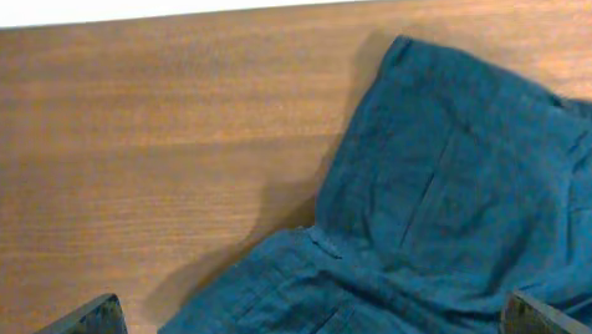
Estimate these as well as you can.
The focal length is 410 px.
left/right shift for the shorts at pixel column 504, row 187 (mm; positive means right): 186
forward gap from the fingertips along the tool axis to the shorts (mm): 282
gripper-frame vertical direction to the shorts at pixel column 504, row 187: down
